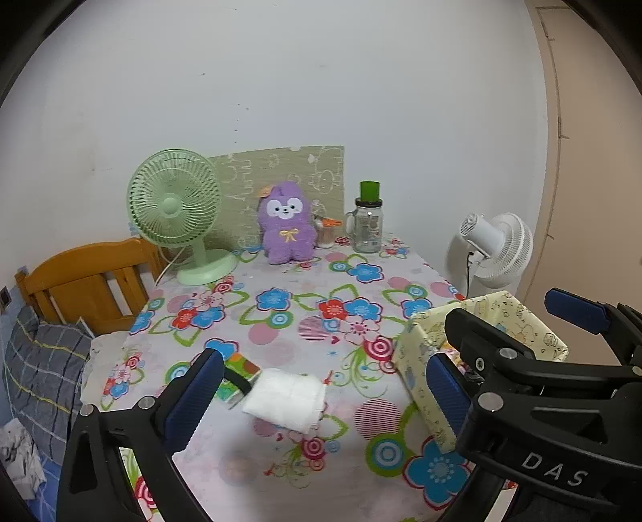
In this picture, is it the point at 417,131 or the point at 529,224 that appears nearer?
the point at 417,131

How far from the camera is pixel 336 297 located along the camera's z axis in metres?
0.486

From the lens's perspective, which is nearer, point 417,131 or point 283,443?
point 283,443

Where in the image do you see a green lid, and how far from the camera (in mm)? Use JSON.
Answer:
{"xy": [370, 191], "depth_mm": 583}

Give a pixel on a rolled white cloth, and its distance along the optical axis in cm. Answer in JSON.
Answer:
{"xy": [286, 398], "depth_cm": 27.0}

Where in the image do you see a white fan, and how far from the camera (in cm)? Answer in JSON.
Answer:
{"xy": [498, 249], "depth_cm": 68.9}

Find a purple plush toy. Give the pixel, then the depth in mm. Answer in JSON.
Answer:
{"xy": [286, 225], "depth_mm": 593}

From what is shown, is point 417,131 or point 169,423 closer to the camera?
point 169,423

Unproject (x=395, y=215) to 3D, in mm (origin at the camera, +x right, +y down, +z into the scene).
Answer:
(239, -216, 776)

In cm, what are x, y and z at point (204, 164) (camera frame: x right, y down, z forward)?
(-23.2, -22.6, 40.3)

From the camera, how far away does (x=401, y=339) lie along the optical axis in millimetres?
301

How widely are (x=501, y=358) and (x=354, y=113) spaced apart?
724 millimetres

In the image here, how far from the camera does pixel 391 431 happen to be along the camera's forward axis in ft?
0.812

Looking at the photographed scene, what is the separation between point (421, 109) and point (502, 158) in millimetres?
444

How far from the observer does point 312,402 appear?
266mm

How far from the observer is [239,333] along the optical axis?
0.404m

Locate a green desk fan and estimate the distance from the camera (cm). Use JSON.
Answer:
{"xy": [177, 213], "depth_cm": 41.2}

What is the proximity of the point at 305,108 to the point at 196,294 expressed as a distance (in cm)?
55.6

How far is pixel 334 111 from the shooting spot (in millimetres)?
574

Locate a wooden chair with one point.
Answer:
(88,281)

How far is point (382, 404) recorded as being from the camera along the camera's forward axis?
11.09 inches

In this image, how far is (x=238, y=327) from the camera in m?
0.417

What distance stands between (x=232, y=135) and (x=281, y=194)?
223 mm
